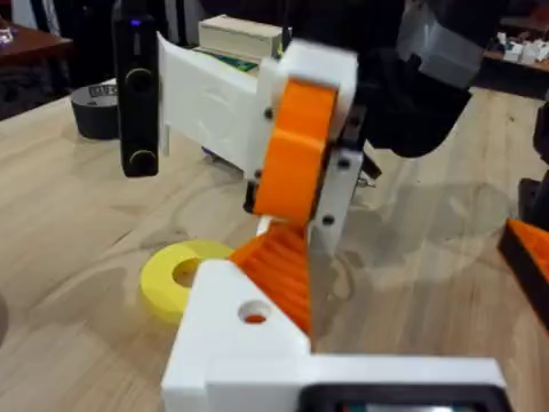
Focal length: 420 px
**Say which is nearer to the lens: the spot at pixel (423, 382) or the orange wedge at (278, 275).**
spot at pixel (423, 382)

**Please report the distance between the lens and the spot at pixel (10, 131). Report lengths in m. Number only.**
0.599

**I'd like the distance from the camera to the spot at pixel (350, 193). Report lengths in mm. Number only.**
245

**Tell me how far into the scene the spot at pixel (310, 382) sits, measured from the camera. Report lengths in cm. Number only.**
9.6

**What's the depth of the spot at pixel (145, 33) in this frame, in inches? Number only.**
11.2

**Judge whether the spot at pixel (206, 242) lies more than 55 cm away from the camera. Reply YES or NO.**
NO

